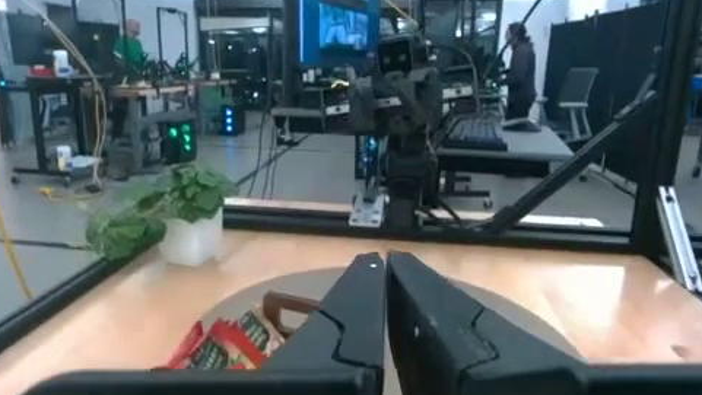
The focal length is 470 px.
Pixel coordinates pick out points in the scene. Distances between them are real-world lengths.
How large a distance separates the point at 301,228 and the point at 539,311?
36.9 cm

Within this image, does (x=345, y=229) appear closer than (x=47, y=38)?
Yes

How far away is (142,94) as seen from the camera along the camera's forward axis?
4.292 metres

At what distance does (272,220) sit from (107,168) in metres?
4.074

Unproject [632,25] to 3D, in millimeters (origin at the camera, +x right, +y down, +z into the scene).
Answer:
(2114, -1295, 3548)

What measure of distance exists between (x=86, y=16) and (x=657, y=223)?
198.67 inches

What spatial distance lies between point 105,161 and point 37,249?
70.30 inches

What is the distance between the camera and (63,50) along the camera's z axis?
4047 mm

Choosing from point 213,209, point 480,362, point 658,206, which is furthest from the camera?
point 658,206

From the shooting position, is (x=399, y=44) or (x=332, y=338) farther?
(x=399, y=44)

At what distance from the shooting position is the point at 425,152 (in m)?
0.699

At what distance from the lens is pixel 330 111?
56.5cm

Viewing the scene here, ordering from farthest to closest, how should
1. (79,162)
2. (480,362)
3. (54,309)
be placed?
(79,162) → (54,309) → (480,362)

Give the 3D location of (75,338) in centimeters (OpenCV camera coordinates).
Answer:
(-26.9, 13.8, 45.3)

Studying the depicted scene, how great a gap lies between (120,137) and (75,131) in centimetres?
39.1

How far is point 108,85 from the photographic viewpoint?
13.962 ft

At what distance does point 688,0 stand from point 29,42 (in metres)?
4.849

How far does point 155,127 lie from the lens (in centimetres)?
448.6

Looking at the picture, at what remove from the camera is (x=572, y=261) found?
0.674 m

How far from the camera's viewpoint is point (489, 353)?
6.1cm

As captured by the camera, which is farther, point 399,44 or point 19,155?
point 19,155

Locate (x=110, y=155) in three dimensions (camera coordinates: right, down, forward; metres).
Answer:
(-2.249, -0.394, 4.308)

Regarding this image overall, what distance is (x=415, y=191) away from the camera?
0.731 metres
